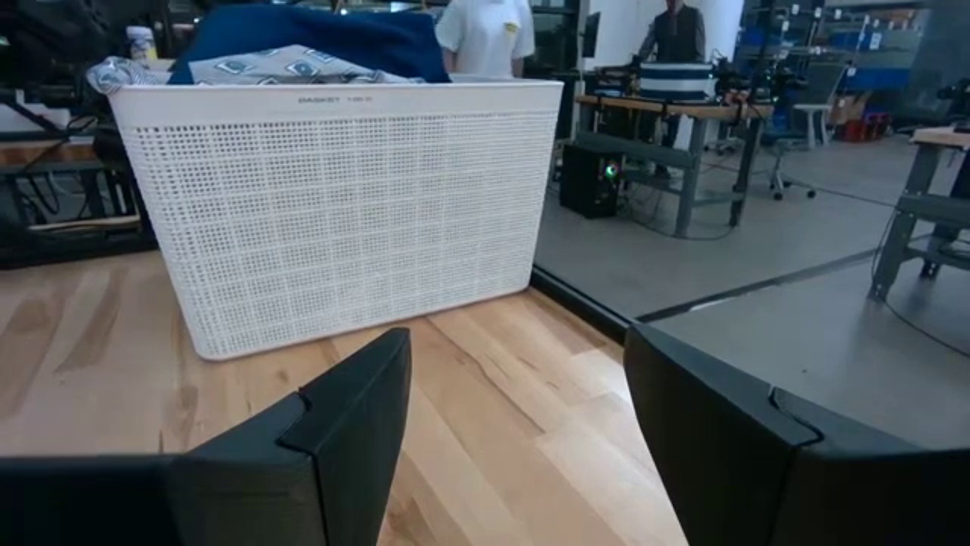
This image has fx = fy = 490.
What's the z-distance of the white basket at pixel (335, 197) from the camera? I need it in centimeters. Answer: The white basket at pixel (335, 197) sits about 39.0 centimeters away.
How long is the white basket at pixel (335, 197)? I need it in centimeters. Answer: About 33.1 centimeters, I think.
